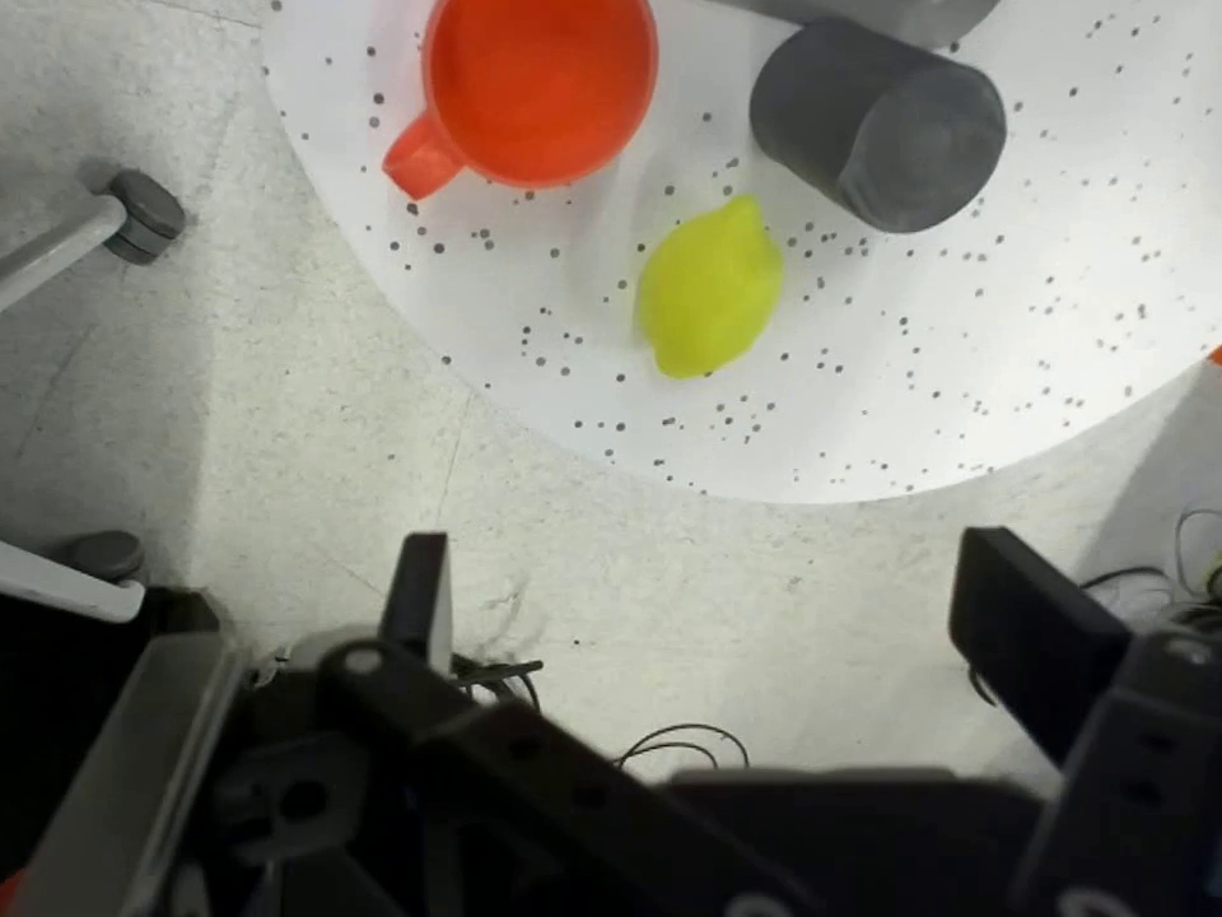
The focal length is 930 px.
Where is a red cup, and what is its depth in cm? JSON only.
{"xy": [540, 91], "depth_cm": 23.8}
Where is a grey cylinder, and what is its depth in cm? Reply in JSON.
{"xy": [868, 124], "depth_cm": 22.3}
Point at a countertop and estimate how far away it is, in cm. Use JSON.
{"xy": [932, 413], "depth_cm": 35.0}
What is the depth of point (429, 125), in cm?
24.1
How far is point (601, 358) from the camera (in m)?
0.310
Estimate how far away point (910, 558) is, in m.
1.146
